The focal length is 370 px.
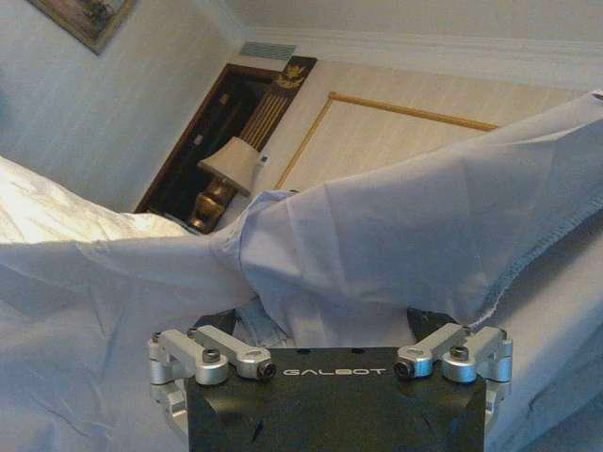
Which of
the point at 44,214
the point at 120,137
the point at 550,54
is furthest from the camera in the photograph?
the point at 120,137

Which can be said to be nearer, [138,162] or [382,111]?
[382,111]

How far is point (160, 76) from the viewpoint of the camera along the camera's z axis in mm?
3381

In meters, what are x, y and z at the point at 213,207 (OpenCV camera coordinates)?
(-0.644, -0.167, 2.667)

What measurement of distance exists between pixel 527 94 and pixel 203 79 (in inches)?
112.92

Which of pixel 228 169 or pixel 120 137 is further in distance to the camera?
pixel 120 137

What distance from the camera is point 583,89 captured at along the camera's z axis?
6.155 feet

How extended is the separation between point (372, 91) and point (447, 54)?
0.52 meters

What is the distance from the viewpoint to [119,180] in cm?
346.6

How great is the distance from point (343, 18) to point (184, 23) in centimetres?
152.9

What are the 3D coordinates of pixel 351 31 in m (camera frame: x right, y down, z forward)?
(0.377, -1.544, 2.856)

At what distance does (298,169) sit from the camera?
2695mm

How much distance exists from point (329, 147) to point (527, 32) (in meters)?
1.31

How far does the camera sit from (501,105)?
6.783ft

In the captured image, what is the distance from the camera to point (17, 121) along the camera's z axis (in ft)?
9.14

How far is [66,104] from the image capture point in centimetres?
295.5

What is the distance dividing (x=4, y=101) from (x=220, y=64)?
6.081 feet

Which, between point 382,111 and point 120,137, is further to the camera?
point 120,137

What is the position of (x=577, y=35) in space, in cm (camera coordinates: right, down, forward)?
(140.3, -100.3, 188.9)

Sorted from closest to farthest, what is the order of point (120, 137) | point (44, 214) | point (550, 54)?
point (44, 214) → point (550, 54) → point (120, 137)

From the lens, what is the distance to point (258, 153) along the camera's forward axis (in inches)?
107.54

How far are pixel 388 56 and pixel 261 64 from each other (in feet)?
4.28

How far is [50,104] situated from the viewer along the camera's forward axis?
2.89 metres
